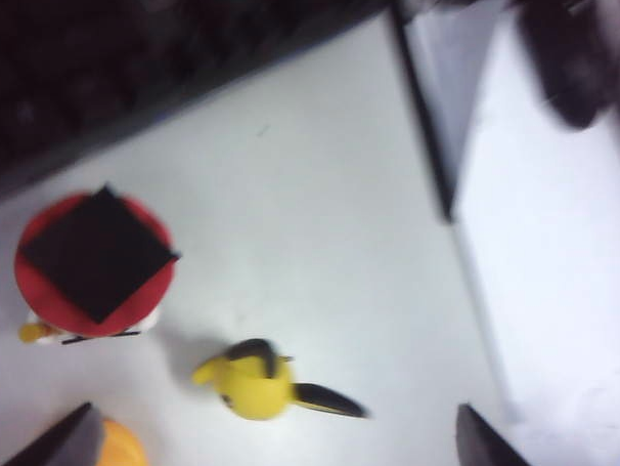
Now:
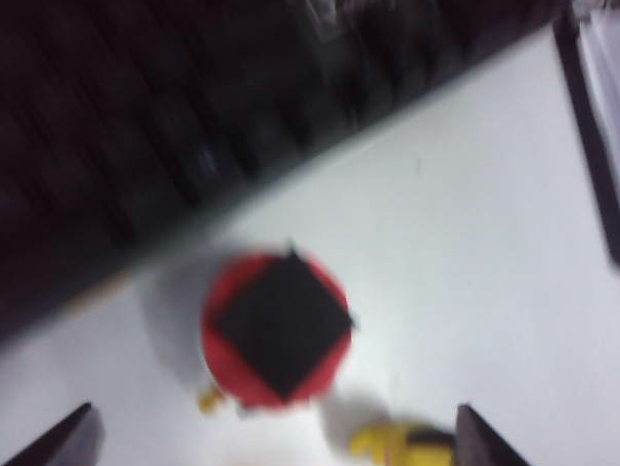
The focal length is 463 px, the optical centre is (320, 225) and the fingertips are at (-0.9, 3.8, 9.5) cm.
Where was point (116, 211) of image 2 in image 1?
out of view
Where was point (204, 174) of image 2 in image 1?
[21, 123]
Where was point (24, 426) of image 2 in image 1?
out of view
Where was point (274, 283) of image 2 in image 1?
[86, 216]
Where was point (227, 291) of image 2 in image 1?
[39, 225]
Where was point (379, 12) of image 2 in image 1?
out of view
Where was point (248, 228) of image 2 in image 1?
[81, 181]
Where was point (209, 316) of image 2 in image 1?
[20, 249]
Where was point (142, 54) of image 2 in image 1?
out of view
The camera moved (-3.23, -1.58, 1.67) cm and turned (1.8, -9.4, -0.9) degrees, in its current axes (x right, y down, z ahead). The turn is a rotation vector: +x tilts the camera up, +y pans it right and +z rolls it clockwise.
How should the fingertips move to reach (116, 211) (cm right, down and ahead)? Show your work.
Match in image 1: out of view, so can't triangulate
Depth ≈ 14.6 cm
Right of the camera = (x - centre x) × depth / focal length = (116 - 320) × 14.6 / 463 = -6.4 cm
Down from the camera = (y - centre y) × depth / focal length = (211 - 225) × 14.6 / 463 = -0.4 cm
Offset = (right, down, depth) - fingertips = (-6.4, -0.4, 14.6) - (-0.9, 3.8, 9.5) = (-5.5, -4.2, 5.1) cm
Between the fingers? no
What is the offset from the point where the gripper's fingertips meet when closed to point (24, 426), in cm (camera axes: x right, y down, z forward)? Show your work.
Match in image 1: out of view, so can't triangulate
Depth ≈ 16.0 cm
Right of the camera = (x - centre x) × depth / focal length = (24 - 320) × 16.0 / 463 = -10.2 cm
Down from the camera = (y - centre y) × depth / focal length = (426 - 225) × 16.0 / 463 = 6.9 cm
Offset = (right, down, depth) - fingertips = (-10.2, 6.9, 16.0) - (-0.9, 3.8, 9.5) = (-9.3, 3.1, 6.5) cm
Between the fingers? no
